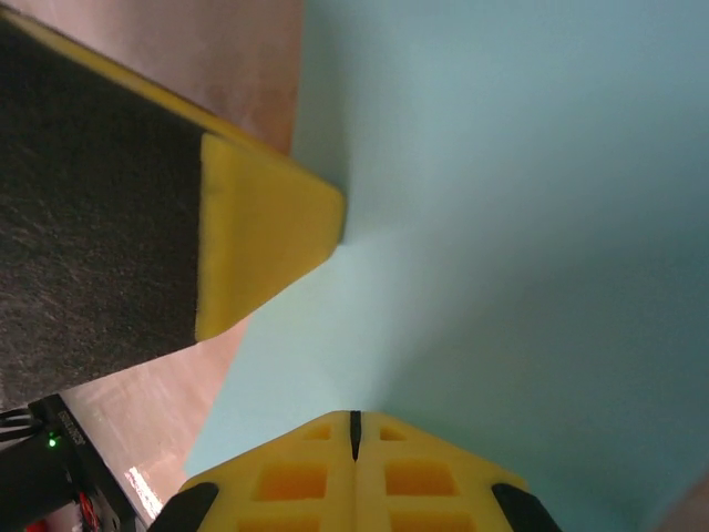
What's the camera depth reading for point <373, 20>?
Measured from the camera, point <373, 20> is 8.0 centimeters away.
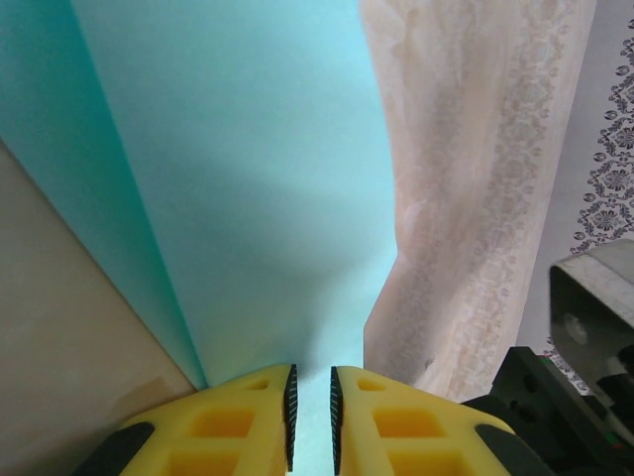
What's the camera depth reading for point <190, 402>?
Measured from the camera, point <190, 402> is 7.1 centimeters away.
